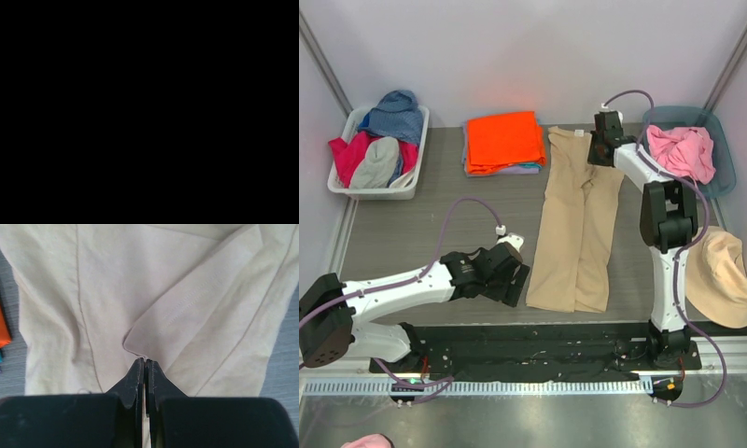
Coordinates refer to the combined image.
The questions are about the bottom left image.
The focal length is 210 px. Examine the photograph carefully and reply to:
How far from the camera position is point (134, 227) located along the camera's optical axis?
0.188m

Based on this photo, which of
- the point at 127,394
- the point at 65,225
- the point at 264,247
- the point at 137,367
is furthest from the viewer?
the point at 65,225

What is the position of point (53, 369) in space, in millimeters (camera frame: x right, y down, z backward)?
(-95, 33, -202)

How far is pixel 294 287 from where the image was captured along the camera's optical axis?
6.72 inches

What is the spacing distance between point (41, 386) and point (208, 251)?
0.206 metres

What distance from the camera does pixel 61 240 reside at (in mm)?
195

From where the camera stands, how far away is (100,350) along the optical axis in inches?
7.73

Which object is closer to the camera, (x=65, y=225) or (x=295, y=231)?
(x=295, y=231)

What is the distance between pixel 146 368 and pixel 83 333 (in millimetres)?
100

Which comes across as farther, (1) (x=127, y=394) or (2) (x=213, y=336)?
(2) (x=213, y=336)

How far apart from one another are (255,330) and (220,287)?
0.049 m

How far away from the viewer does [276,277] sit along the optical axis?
17.2 centimetres

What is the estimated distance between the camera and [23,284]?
193 millimetres

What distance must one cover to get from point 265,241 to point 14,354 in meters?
0.265

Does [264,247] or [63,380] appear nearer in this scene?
[264,247]

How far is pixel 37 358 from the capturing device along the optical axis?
202mm

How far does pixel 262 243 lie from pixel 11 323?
24.8 centimetres

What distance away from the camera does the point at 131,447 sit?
60 mm

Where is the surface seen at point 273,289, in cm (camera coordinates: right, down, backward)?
(10.6, -4.0, -17.3)

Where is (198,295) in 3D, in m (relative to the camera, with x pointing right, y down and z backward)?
(0.043, -0.035, -0.177)

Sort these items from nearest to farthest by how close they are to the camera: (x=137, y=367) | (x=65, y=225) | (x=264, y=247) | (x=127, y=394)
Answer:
1. (x=127, y=394)
2. (x=137, y=367)
3. (x=264, y=247)
4. (x=65, y=225)

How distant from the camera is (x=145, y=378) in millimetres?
104
